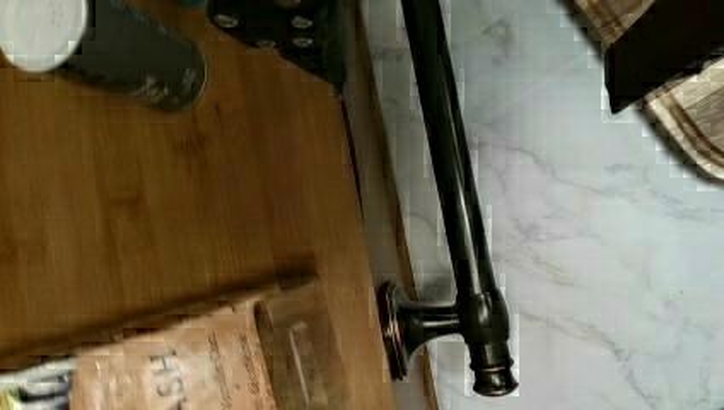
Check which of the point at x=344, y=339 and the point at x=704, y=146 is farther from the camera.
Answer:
the point at x=704, y=146
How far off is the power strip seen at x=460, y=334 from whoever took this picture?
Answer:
power strip not visible
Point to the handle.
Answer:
x=453, y=197
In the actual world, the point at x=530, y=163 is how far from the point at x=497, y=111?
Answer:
0.042 m
